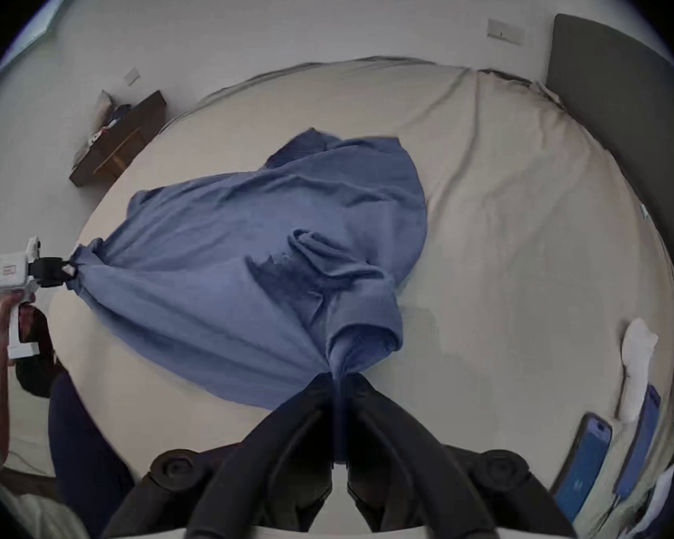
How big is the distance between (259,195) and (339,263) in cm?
17.2

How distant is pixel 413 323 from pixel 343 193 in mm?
170

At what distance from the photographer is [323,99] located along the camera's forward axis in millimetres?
491

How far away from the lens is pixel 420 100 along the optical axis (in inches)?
16.56

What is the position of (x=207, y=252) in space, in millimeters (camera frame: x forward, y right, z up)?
(261, -166, 24)

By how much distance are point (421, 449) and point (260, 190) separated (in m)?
0.323

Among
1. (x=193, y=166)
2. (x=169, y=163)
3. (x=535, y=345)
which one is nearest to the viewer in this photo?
(x=535, y=345)

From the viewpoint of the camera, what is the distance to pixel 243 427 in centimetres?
16.8

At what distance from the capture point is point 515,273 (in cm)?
19.4

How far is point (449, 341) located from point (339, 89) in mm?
676

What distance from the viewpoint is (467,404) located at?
0.148m

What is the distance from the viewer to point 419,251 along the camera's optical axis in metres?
0.223

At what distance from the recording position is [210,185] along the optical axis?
32.7 centimetres

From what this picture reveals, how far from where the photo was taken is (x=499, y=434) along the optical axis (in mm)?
126

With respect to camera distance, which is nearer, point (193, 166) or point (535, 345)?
point (535, 345)

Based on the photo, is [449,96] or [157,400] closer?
[157,400]

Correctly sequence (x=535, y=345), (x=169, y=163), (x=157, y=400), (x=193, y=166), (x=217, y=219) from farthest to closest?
(x=169, y=163), (x=193, y=166), (x=217, y=219), (x=157, y=400), (x=535, y=345)

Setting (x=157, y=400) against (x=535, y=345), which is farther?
(x=157, y=400)

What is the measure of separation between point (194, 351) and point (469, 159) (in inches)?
17.52

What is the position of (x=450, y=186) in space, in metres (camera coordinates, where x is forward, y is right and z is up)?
(0.265, 0.149, 0.112)

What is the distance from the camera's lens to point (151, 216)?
1.093 ft

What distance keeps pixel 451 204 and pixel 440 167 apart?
0.254 ft

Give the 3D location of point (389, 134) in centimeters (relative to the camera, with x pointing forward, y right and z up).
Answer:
(34.6, 9.1, 23.6)
